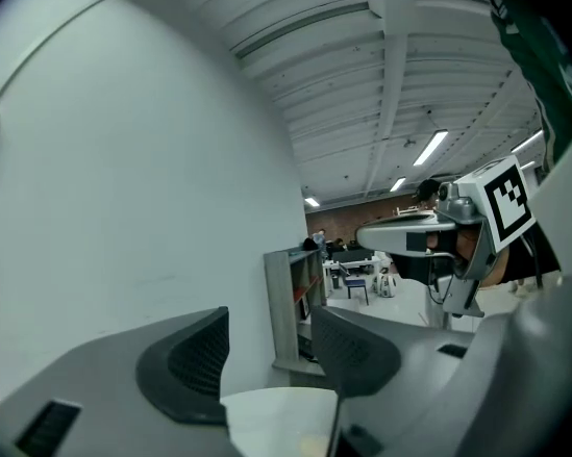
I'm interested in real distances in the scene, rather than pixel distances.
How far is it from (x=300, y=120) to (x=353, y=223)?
402.9 centimetres

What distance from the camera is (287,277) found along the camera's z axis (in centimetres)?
72.0

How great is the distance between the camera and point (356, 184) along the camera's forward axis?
4.578 metres

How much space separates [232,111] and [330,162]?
9.071ft

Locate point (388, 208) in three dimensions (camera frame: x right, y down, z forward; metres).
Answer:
(3.463, -0.678, 4.911)

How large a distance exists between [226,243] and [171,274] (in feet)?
0.777

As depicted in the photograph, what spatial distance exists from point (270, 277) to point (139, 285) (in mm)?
576

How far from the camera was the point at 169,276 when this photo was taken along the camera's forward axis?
324mm

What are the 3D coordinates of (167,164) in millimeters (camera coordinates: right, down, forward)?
(-332, -186, 356)

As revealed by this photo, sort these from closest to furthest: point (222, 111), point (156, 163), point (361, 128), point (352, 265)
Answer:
point (156, 163), point (222, 111), point (361, 128), point (352, 265)

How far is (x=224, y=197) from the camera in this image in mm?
571

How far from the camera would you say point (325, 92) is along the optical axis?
4.568 feet

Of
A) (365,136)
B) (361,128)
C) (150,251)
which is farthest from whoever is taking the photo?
(365,136)

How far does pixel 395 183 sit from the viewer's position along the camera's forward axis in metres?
3.776

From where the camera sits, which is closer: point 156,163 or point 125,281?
point 125,281

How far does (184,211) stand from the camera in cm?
40.0

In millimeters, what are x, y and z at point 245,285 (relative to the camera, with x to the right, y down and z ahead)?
(-163, 235, 603)

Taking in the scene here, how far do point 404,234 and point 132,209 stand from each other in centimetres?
48.3

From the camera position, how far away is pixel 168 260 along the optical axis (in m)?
0.329

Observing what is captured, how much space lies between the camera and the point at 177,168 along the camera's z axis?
0.388 metres

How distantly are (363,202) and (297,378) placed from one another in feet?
17.195

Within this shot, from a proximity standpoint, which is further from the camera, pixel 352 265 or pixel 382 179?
pixel 382 179

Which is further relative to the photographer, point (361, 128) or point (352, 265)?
point (352, 265)
